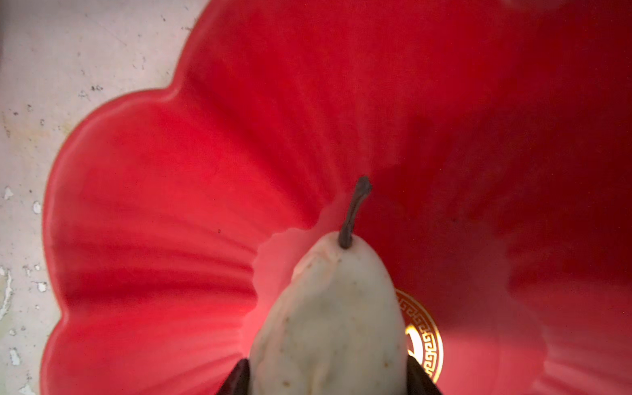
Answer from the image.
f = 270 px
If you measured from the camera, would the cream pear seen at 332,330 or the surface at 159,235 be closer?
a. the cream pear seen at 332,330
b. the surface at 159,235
a.
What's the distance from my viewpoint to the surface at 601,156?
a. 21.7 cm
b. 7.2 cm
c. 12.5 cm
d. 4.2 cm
b.
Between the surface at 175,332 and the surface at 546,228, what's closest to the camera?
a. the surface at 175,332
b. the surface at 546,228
b.
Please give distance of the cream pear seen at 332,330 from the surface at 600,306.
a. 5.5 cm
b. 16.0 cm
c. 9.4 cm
c.
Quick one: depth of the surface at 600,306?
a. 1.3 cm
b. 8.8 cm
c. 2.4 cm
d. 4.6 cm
b.
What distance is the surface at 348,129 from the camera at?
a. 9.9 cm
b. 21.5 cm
a.
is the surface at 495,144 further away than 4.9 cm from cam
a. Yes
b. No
a.
